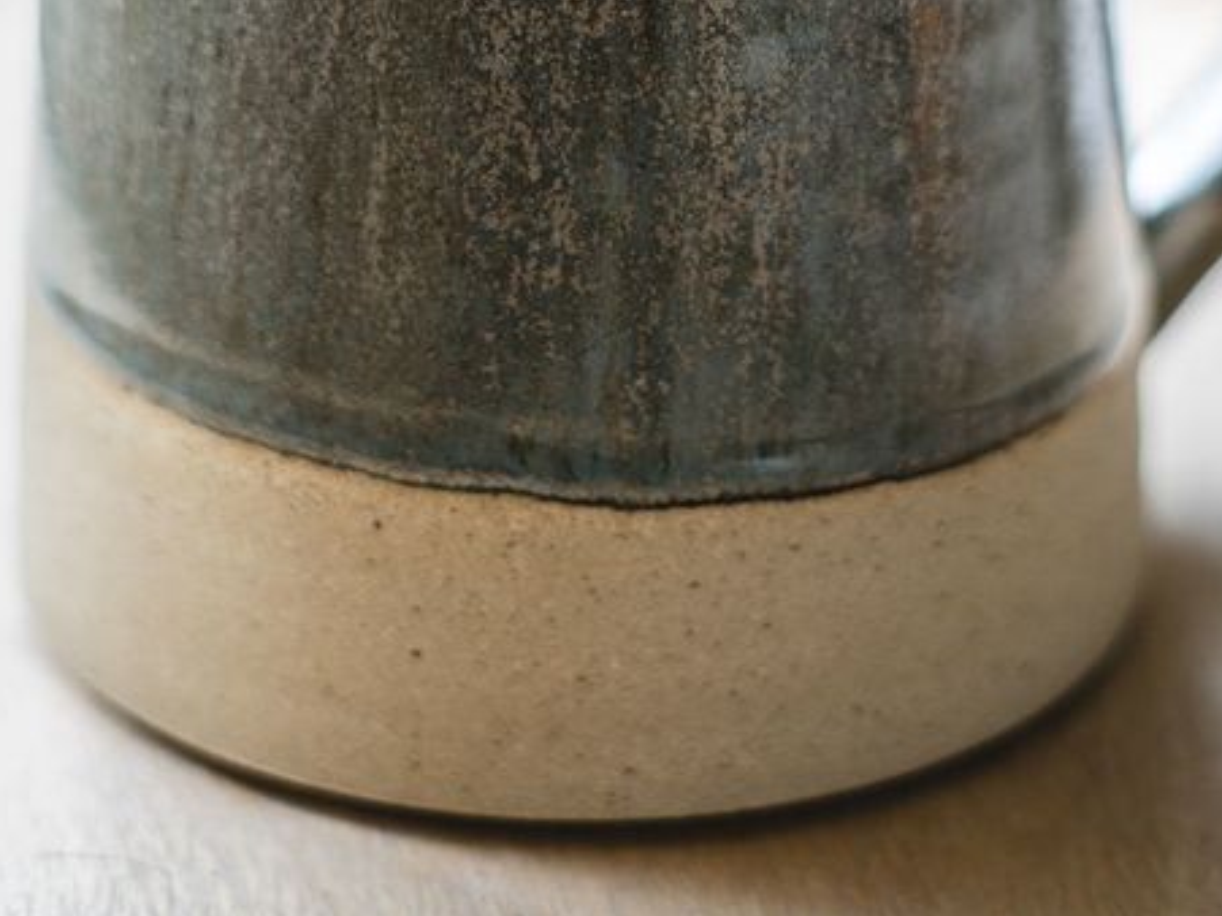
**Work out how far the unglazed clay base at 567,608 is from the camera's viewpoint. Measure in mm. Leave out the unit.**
491

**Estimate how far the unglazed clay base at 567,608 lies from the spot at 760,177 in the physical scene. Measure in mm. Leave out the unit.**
44

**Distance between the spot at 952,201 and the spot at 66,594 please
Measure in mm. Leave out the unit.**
99

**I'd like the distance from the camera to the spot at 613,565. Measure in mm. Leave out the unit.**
489

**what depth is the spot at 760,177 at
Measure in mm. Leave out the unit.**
483

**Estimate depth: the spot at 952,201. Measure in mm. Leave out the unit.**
494

